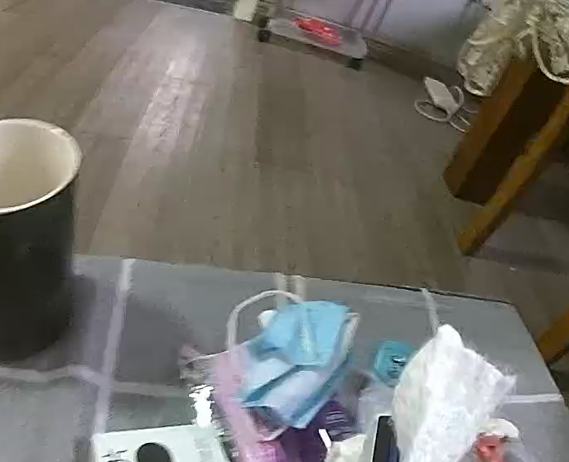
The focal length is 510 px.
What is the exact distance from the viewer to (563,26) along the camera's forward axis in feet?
2.62

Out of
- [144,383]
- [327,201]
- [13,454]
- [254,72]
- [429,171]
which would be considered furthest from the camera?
[254,72]

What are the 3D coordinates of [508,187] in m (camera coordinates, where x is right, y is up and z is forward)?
(0.401, 0.088, 0.866)

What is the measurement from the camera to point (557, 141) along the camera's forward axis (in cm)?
78.4

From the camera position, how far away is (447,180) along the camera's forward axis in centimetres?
114.5

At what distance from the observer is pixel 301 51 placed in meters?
1.53

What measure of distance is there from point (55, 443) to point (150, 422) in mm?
58

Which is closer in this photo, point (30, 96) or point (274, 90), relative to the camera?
point (30, 96)

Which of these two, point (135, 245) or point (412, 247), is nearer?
point (135, 245)

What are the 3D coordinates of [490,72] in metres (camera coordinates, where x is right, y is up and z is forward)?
(0.421, 0.355, 0.999)

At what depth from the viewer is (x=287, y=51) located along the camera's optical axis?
1.50 metres

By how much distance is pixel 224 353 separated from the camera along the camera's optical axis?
0.29 metres

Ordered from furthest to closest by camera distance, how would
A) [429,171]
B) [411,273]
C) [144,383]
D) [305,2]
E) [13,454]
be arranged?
[305,2], [429,171], [411,273], [144,383], [13,454]

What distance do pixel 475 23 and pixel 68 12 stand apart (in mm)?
1353

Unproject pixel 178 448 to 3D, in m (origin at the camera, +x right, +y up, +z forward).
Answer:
(-0.060, -0.109, 0.247)

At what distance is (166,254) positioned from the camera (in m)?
0.71

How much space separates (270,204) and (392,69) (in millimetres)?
1027

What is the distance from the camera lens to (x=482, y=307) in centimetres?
43.4

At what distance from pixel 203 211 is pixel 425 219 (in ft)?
1.46

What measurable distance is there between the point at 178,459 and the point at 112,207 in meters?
0.57

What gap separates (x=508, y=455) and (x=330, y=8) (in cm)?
158.7

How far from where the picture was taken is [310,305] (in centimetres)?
30.1

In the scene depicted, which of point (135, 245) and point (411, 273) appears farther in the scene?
point (411, 273)
